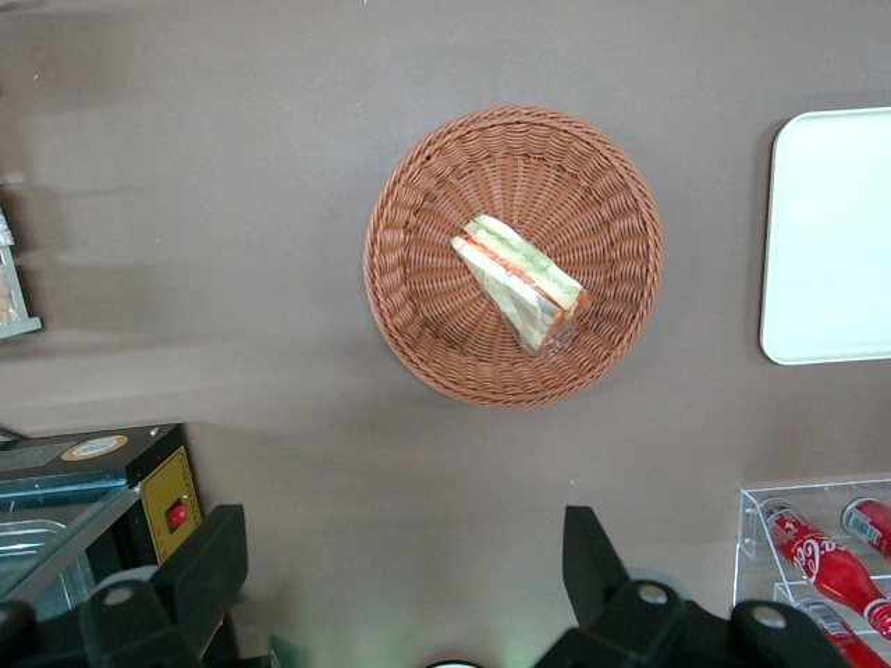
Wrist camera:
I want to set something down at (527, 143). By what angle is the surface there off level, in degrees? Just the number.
58

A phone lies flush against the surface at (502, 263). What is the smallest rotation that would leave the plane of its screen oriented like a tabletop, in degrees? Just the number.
50

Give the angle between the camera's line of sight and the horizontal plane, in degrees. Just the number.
78

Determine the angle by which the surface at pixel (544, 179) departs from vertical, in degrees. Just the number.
89

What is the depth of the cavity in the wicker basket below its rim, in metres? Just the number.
0.05

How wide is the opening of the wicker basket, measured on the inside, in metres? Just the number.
0.27

